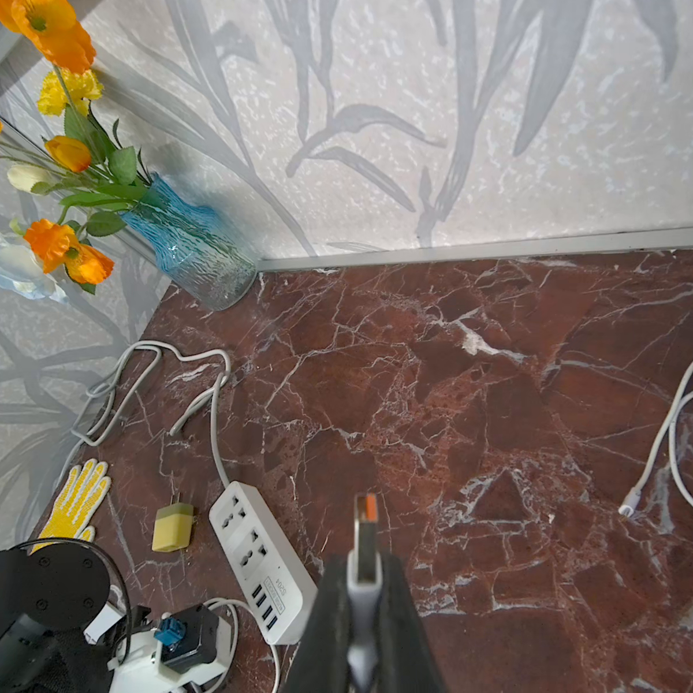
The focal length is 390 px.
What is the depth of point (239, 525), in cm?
40.9
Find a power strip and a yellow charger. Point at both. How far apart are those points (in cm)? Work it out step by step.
Power strip: at (275, 581), depth ≈ 36.0 cm
Yellow charger: at (174, 521), depth ≈ 46.7 cm
Offset across the image ≈ 14.4 cm
Depth offset = 46.7 − 36.0 = 10.7 cm
Straight-line distance = √(offset across the image² + depth offset²) = √(14.4² + 10.7²) = 17.9 cm
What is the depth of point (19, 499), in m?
0.680
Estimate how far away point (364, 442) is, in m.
0.415
